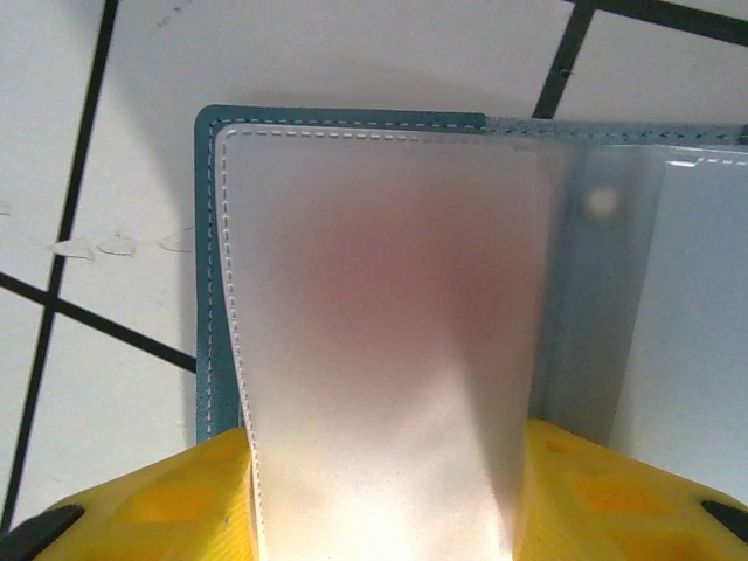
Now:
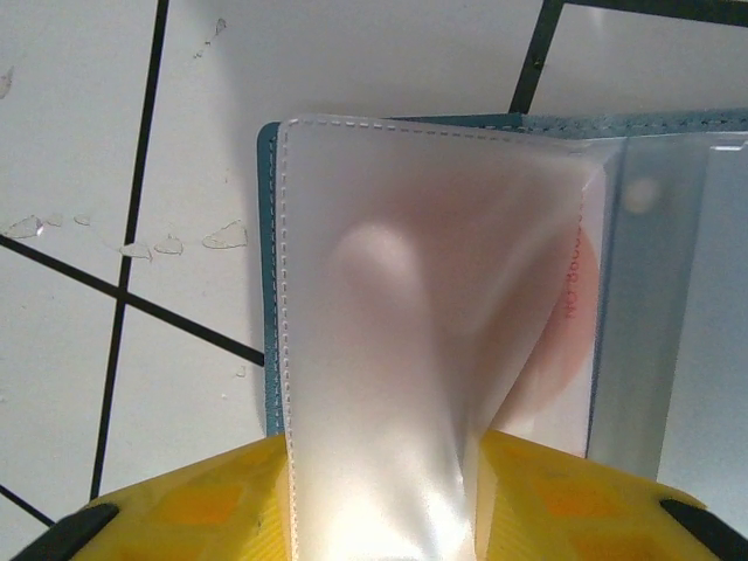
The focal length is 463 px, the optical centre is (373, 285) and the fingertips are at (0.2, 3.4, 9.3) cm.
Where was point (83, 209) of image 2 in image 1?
[4, 196]
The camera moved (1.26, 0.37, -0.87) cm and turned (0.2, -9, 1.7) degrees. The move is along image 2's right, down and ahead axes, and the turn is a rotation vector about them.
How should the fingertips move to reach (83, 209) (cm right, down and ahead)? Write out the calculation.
Match in image 1: (4, 196)
Lens distortion: small
Corrected for the turn = (4, 196) rotated by (-0.2, 9, -1.7) degrees = (109, 215)
Shift in x = 109 - 83 = 26 px
Pixels from centre = 109 - 373 = -264 px
Depth = (focal length · move right - pixels from centre · move ahead) / shift = (463 · 1.26 - (-264) · (-0.87)) / 26 = (583.38 - 229.68) / 26 = 353.7 / 26 = 13.6 cm
Right of the camera = (x - centre x) · depth / focal length = (83 - 373) · 13.6 / 463 = -8.5 cm
Down from the camera = (y - centre y) · depth / focal length = (209 - 285) · 13.6 / 463 = -2.2 cm
From the fingertips = (right, down, depth) - fingertips = (-8.5, -2.2, 13.6) - (0.2, 3.4, 9.3) = (-8.7, -5.6, 4.3) cm
Between the fingers? no
